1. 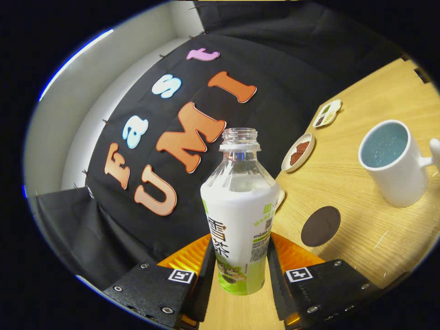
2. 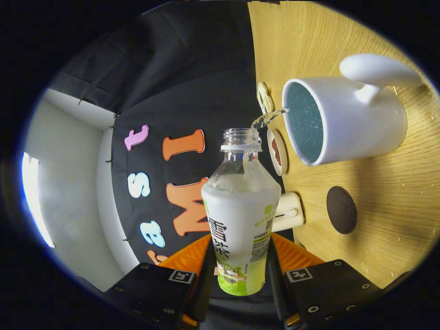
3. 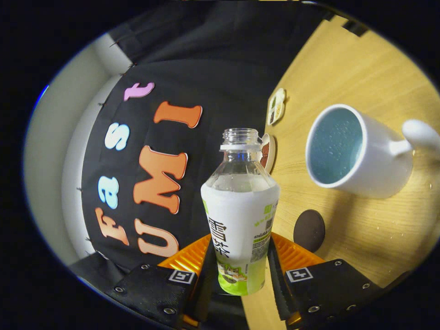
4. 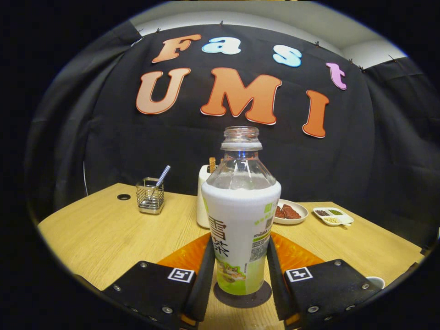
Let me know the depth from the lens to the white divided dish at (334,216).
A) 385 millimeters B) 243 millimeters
A
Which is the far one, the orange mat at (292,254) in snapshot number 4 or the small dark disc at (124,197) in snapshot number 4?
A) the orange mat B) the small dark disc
B
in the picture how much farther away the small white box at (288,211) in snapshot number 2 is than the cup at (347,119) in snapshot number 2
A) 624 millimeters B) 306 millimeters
B
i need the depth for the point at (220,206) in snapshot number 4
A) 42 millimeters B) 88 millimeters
B
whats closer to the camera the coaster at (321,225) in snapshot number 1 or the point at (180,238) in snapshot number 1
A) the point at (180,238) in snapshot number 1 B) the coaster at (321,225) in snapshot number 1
B
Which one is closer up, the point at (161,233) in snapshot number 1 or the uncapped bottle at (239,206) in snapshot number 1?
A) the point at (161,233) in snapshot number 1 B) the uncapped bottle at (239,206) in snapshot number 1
B
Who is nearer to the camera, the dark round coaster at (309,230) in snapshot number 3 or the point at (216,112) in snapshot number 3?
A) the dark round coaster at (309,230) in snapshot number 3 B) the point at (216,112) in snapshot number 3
A
